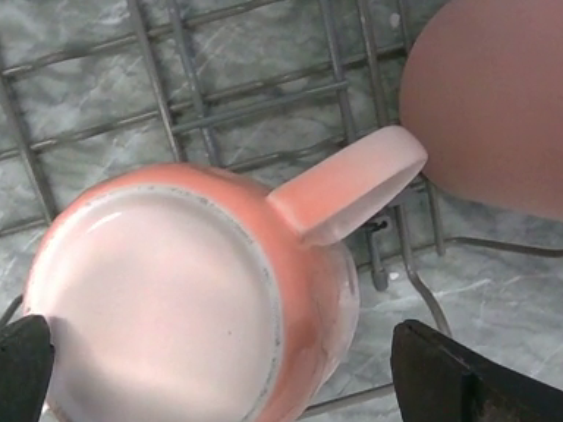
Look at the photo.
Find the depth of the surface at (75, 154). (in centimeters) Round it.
That's 23 centimeters.
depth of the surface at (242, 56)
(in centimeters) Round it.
It's about 23 centimeters away.
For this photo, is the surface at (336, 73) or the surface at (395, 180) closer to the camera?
Going with the surface at (395, 180).
